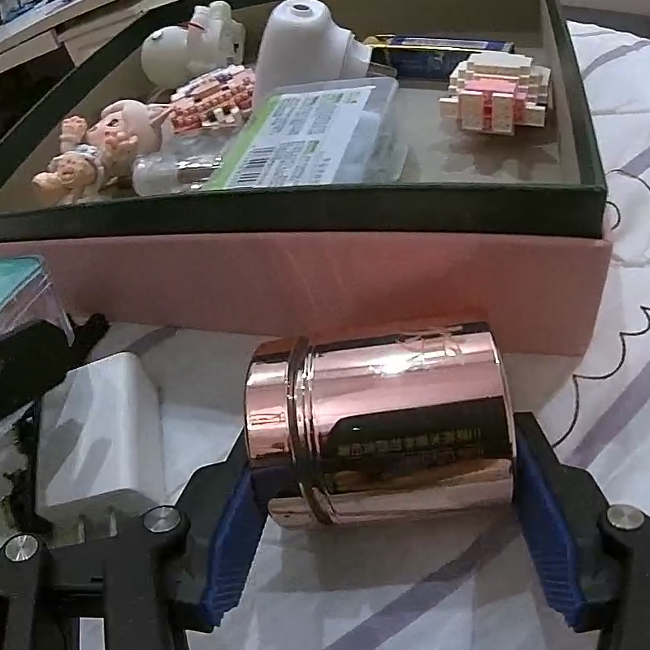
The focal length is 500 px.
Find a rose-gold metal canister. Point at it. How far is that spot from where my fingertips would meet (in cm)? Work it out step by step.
Where the fingertips would meet: at (393, 436), depth ≈ 12.9 cm
Rose-gold metal canister: at (360, 424), depth ≈ 8.8 cm
Ahead = object depth − fingertip depth = 8.8 − 12.9 = -4.1 cm
Right of the fingertips ≈ -0.6 cm
Down from the fingertips ≈ -1.4 cm
Total distance = √(ahead² + right² + down²) = √((-4.1)² + (-0.6)² + (-1.4)²) = 4.4 cm
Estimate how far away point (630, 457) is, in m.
0.114
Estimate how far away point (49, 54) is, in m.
1.505
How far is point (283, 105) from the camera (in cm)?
18.6
